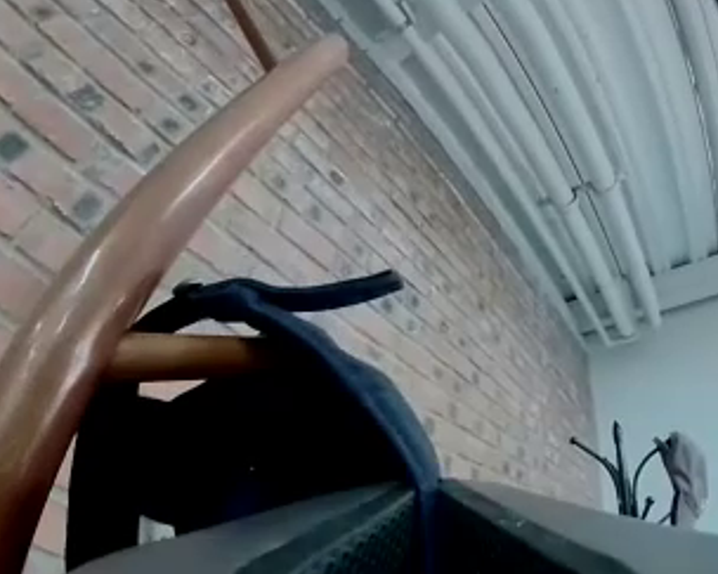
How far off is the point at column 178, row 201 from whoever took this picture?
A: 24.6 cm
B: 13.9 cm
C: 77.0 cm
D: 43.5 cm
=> B
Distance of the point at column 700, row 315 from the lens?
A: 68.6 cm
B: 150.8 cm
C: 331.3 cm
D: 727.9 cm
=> B
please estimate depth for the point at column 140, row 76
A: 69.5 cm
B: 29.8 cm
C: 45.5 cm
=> C
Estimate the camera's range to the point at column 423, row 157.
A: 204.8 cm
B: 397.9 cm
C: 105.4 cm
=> C
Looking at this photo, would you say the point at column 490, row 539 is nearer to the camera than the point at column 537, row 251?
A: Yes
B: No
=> A
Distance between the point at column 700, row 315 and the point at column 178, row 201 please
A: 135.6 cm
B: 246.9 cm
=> B
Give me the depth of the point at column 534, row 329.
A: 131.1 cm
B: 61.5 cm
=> A
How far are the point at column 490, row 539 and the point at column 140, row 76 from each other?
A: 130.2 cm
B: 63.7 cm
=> B
